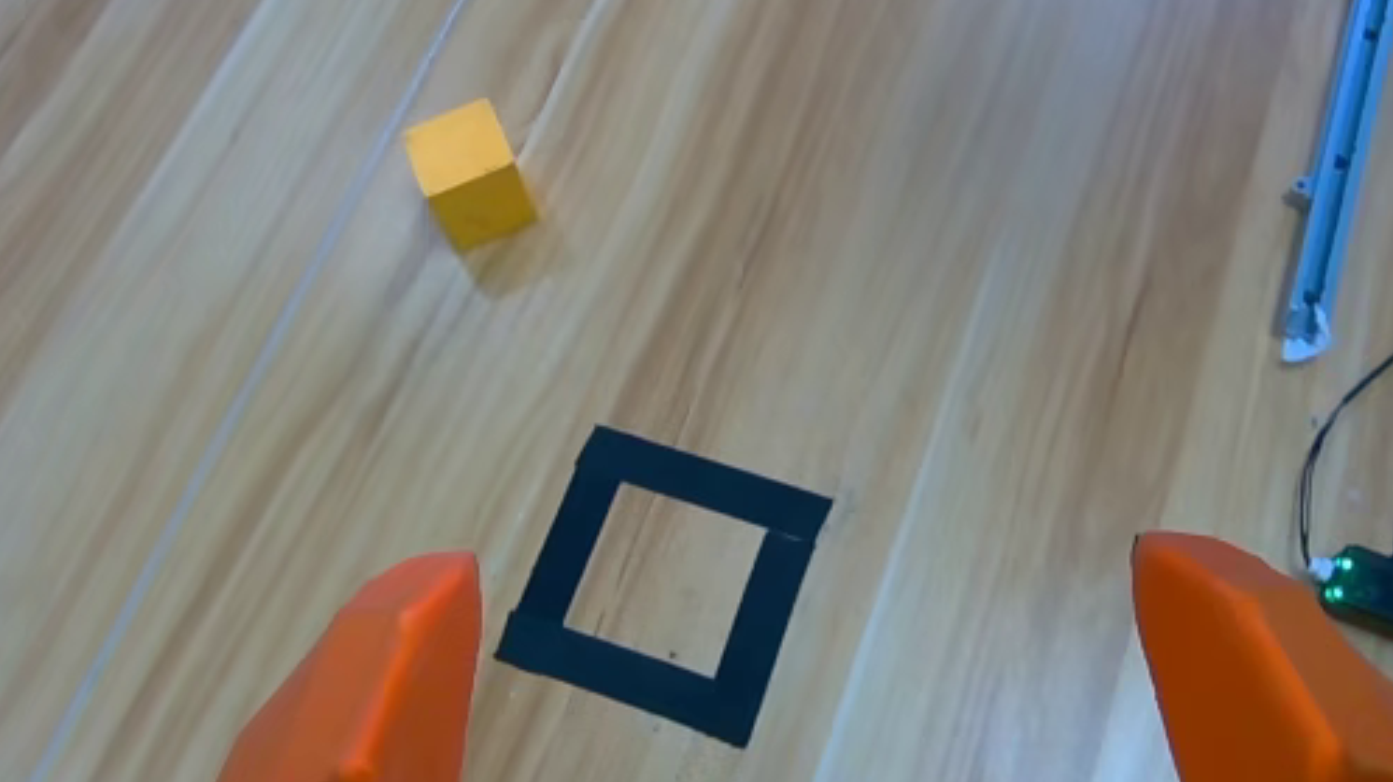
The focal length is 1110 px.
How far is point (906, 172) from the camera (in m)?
0.475
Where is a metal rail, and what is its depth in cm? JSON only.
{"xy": [1346, 121], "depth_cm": 45.0}
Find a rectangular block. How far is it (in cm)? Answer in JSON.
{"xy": [469, 175], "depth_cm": 44.9}
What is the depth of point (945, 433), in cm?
43.3
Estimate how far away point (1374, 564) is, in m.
0.385
